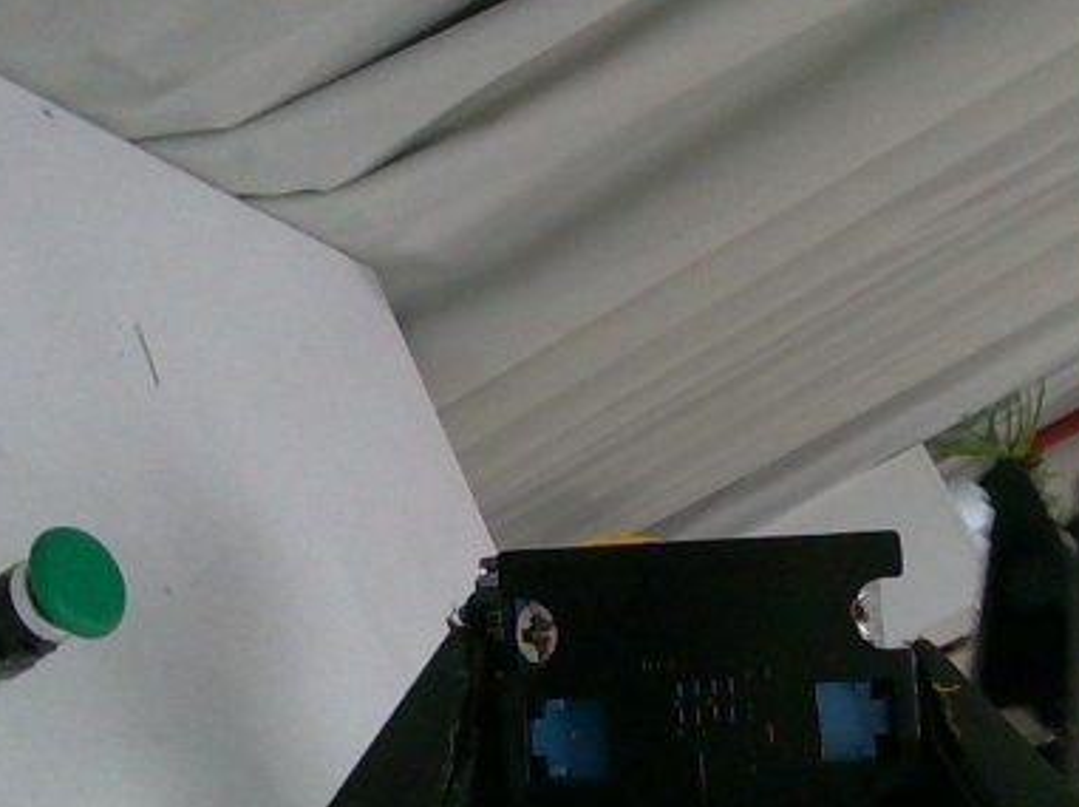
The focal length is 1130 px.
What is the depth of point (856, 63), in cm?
91.9
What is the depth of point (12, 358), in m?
0.49
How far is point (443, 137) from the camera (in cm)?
79.7
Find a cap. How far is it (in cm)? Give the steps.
Location: (75, 579)
Edges: (75, 528), (75, 632)
Size in the image = 632 - 528 = 104 px
Real size ≈ 3.3 cm
Depth = focal length * real size / size in the image = 1130 * 3.3 / 104 = 35.9 cm
